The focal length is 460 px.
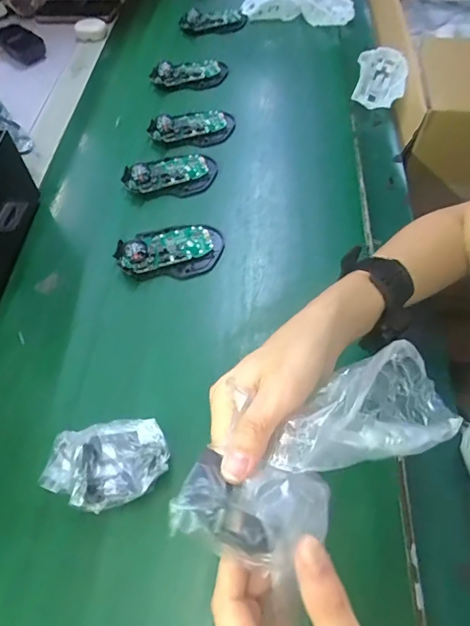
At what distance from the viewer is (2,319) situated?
1.565 ft

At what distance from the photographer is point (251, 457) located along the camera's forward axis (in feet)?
0.789

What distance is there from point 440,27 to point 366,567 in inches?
49.75

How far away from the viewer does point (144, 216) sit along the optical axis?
0.556 metres

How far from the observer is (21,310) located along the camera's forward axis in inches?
18.88

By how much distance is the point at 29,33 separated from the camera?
85.0cm

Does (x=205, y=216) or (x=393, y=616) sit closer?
(x=393, y=616)

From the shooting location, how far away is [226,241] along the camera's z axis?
0.519m

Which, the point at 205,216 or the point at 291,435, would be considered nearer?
the point at 291,435

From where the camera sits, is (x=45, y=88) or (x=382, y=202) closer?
(x=382, y=202)

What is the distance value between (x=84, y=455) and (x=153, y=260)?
8.67 inches

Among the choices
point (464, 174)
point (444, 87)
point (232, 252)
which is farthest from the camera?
point (444, 87)

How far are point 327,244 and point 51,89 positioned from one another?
0.559 meters

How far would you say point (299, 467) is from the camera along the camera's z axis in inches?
9.26

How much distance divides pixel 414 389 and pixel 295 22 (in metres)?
0.899

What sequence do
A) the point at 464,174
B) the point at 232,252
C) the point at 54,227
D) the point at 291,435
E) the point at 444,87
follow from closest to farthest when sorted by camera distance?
the point at 291,435, the point at 232,252, the point at 54,227, the point at 464,174, the point at 444,87

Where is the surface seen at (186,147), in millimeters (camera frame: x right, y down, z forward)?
(-65, -222, 616)

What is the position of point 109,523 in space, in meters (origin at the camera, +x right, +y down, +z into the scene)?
(-0.103, 0.173, 0.377)

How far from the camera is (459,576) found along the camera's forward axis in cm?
33.7

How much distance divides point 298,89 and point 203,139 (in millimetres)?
343

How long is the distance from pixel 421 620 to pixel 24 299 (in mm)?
450

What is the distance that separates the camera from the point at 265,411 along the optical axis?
25.0 centimetres

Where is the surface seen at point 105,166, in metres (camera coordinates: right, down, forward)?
(-0.186, -0.211, 0.660)
